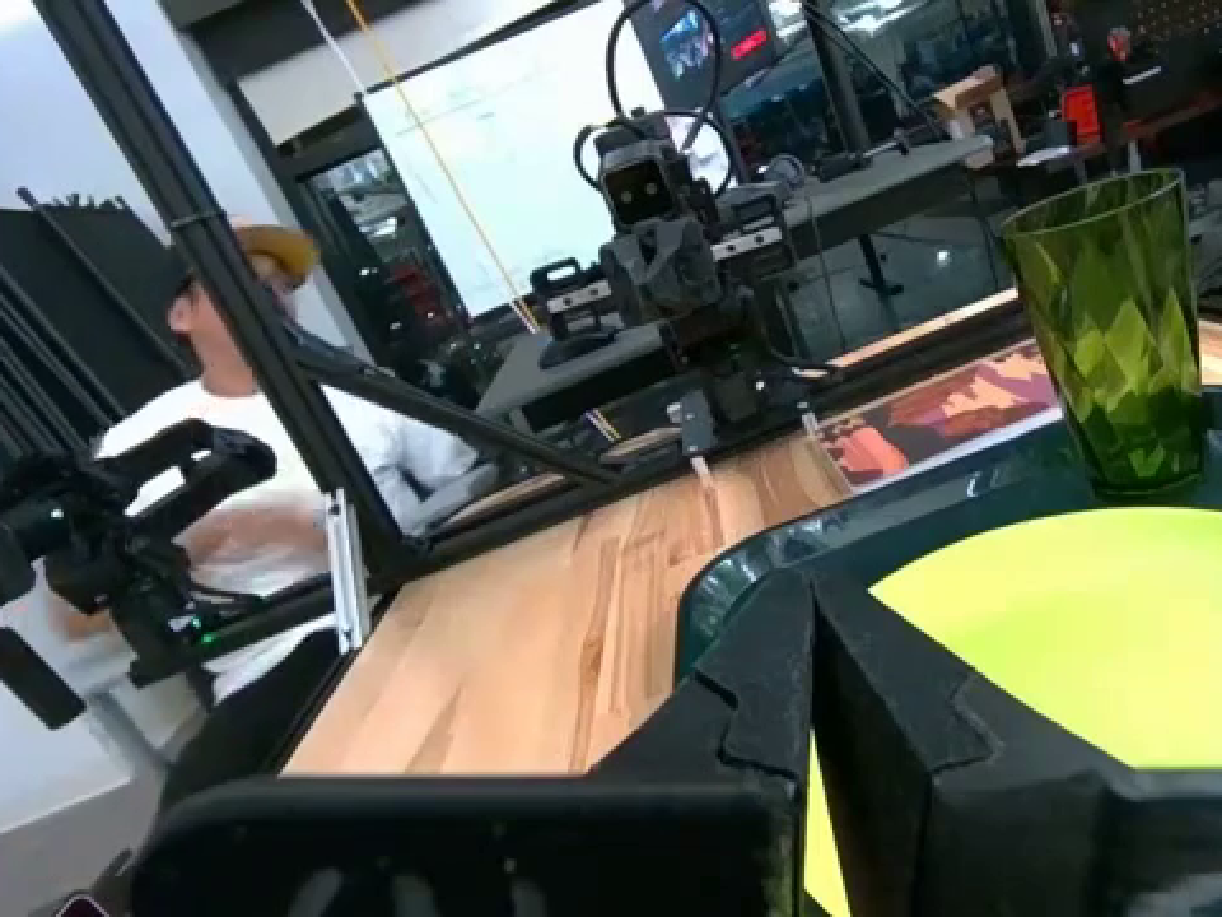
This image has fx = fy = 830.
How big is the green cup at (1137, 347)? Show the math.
Real size ~ 16.8 cm
Edge pixels: (1084, 186), (1182, 481)
Apparent size = sqrt((1182 - 1084)**2 + (481 - 186)**2) = 311 px
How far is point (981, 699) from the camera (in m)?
0.07
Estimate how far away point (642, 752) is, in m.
0.06
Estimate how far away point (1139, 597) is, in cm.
36.8
